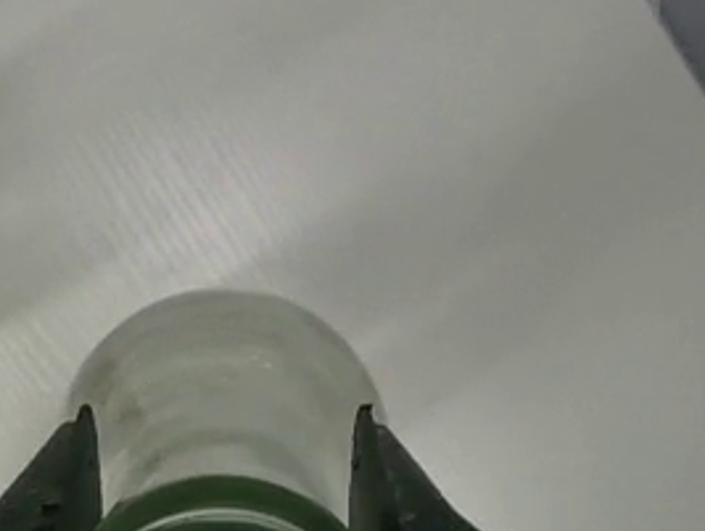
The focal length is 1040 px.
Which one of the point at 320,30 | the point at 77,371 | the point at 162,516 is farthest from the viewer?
the point at 320,30

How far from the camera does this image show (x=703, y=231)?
429 mm

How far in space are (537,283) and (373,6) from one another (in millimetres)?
125

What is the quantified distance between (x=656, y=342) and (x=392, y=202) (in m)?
0.12

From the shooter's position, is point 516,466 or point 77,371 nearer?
point 77,371

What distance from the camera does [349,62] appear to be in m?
0.41

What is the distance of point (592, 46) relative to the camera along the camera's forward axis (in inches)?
16.75

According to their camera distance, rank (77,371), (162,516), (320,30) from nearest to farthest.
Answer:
1. (162,516)
2. (77,371)
3. (320,30)

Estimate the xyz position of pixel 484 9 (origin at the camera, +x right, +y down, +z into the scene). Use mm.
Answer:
(51, -100, 417)

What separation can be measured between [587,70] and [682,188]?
6.1 cm

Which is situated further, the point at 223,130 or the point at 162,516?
the point at 223,130

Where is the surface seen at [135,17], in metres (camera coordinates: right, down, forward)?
(-0.082, -0.093, 0.389)

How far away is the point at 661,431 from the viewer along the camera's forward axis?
0.42m

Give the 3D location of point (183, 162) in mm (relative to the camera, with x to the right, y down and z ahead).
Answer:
(-64, -38, 389)

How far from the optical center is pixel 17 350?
14.63 inches

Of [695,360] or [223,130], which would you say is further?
[695,360]

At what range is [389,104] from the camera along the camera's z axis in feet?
1.33

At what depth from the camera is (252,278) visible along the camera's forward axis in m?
0.39

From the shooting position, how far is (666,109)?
430 millimetres

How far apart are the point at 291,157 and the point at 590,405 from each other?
153 mm

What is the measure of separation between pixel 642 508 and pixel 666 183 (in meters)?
0.13

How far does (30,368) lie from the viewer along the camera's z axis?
372 millimetres

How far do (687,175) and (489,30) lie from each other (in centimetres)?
10.0
